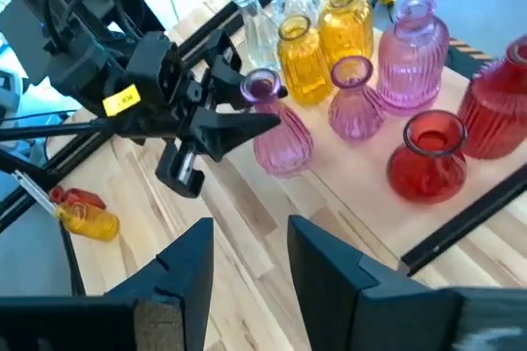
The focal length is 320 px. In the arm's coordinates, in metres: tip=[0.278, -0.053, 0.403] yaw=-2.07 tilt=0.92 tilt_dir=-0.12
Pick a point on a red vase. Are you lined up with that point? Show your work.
Red vase: pixel (425, 172)
Going straight down, the gripper lands at: (359, 311)
Offset right in the picture ≈ 0.091 m
Offset up in the picture ≈ 0.099 m
Picture right, in the arm's axes = (cos(yaw), sin(yaw)) = (cos(-2.07), sin(-2.07)) = (-0.479, -0.878)
Picture up, in the arm's axes = (-sin(yaw), cos(yaw)) = (0.878, -0.479)
Move = offset right × picture right + offset up × picture up = 0.091 × (-0.479, -0.878) + 0.099 × (0.878, -0.479) = (0.043, -0.127) m
New position = tip + move = (0.278, -0.053) + (0.043, -0.127) = (0.321, -0.180) m
Length of the move = √(0.043² + (-0.127)²) = 0.134 m
Lined up (within 0.02 m)? 0.134 ≥ 0.02, so no
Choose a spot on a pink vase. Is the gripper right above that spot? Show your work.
Pink vase: pixel (285, 145)
Going straight down, the gripper lands at: (359, 311)
Offset right in the picture ≈ -0.030 m
Offset up in the picture ≈ 0.152 m
Picture right, in the arm's axes = (cos(yaw), sin(yaw)) = (cos(-2.07), sin(-2.07)) = (-0.479, -0.878)
Picture up, in the arm's axes = (-sin(yaw), cos(yaw)) = (0.878, -0.479)
Move = offset right × picture right + offset up × picture up = -0.030 × (-0.479, -0.878) + 0.152 × (0.878, -0.479) = (0.148, -0.046) m
New position = tip + move = (0.278, -0.053) + (0.148, -0.046) = (0.426, -0.099) m
Length of the move = √(0.148² + (-0.046)²) = 0.155 m
Lined up (within 0.02 m)? 0.155 ≥ 0.02, so no
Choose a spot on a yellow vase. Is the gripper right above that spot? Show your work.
Yellow vase: pixel (303, 59)
Going straight down, the gripper lands at: (359, 311)
Offset right in the picture ≈ 0.003 m
Offset up in the picture ≈ 0.255 m
Picture right, in the arm's axes = (cos(yaw), sin(yaw)) = (cos(-2.07), sin(-2.07)) = (-0.479, -0.878)
Picture up, in the arm's axes = (-sin(yaw), cos(yaw)) = (0.878, -0.479)
Move = offset right × picture right + offset up × picture up = 0.003 × (-0.479, -0.878) + 0.255 × (0.878, -0.479) = (0.222, -0.125) m
New position = tip + move = (0.278, -0.053) + (0.222, -0.125) = (0.500, -0.178) m
Length of the move = √(0.222² + (-0.125)²) = 0.255 m
Lined up (within 0.02 m)? 0.255 ≥ 0.02, so no
